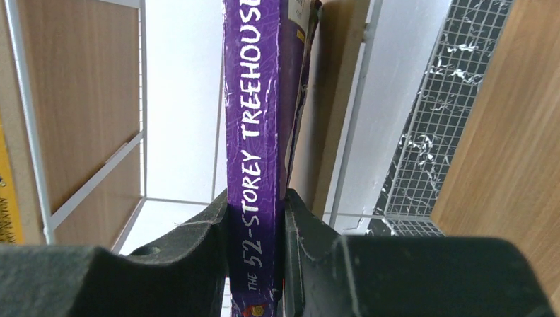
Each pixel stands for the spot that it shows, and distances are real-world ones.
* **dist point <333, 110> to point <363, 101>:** 0.406 m
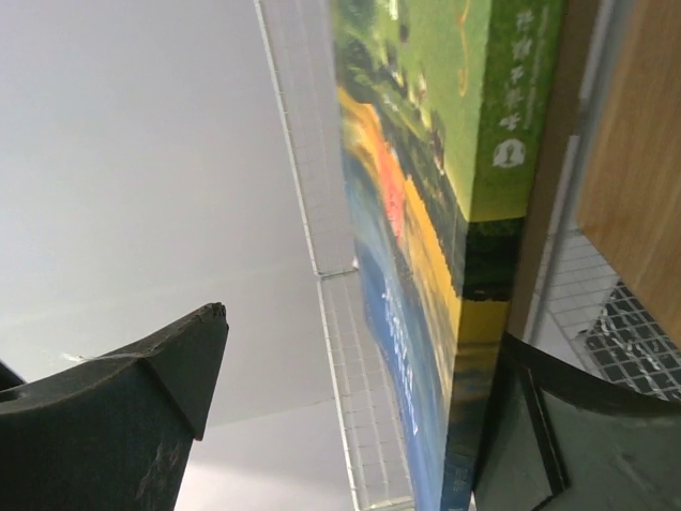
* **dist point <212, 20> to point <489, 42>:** 0.445 m
